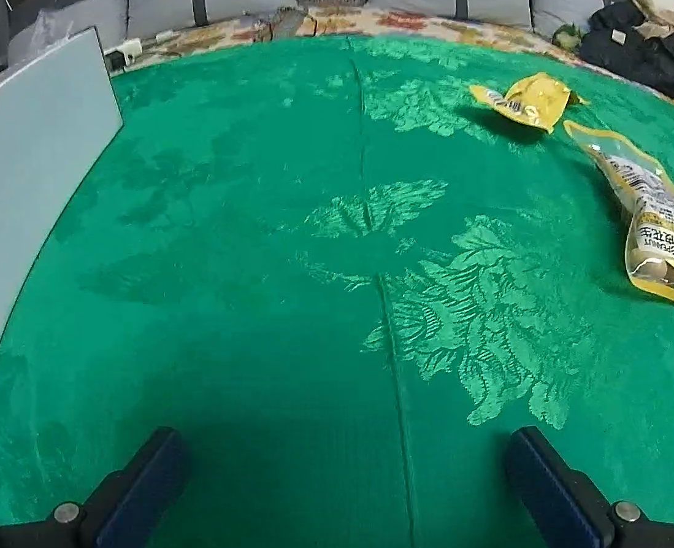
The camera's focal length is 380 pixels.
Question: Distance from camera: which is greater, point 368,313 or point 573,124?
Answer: point 573,124

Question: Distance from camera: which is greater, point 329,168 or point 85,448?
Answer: point 329,168

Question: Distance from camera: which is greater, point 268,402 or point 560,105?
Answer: point 560,105

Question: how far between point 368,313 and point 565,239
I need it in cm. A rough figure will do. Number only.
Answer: 12

